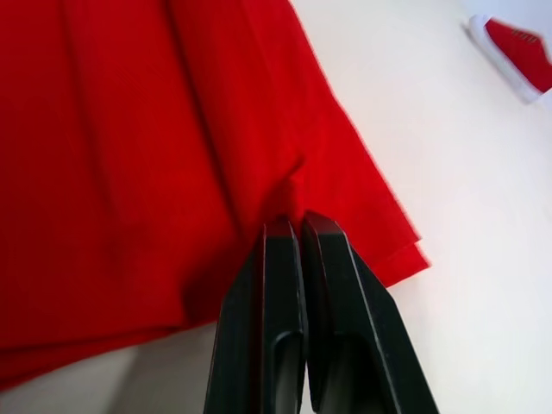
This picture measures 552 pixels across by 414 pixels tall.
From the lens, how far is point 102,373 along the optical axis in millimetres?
77

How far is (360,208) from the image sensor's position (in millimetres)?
121

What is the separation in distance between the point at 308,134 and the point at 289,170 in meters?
0.023

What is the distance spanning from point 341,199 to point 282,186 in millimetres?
24

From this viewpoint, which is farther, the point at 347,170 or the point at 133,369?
the point at 347,170

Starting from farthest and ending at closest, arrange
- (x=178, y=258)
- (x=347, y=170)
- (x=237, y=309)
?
(x=347, y=170) → (x=178, y=258) → (x=237, y=309)

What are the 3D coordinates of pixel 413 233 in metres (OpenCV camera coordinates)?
(0.049, 0.010, 0.122)

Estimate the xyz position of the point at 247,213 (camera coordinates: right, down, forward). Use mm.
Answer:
(-9, 3, 104)

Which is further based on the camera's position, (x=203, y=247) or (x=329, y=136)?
(x=329, y=136)

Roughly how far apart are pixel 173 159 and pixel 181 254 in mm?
33

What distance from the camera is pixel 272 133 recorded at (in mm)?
116

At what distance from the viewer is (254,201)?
104mm

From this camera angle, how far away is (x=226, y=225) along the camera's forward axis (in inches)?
4.10

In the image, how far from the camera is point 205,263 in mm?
95

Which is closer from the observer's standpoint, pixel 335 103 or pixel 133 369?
pixel 133 369

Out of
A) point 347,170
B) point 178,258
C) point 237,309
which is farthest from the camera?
point 347,170

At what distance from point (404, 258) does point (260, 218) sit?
5.8 cm

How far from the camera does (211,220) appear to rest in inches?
4.01

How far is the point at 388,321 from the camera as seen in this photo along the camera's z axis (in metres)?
0.059

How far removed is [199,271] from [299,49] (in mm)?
114

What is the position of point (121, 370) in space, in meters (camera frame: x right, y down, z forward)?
(-0.036, 0.039, 0.078)

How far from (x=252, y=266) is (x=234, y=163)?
0.047 meters

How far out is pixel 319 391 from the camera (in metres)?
0.064
